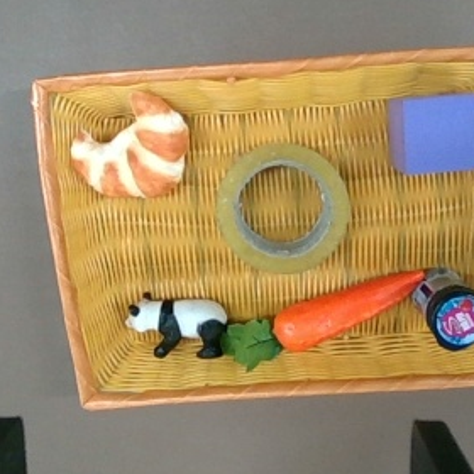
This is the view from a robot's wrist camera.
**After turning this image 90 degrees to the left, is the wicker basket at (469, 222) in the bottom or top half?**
top

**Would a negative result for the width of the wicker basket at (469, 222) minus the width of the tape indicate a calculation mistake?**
yes

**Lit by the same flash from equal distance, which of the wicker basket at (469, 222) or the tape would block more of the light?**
the wicker basket

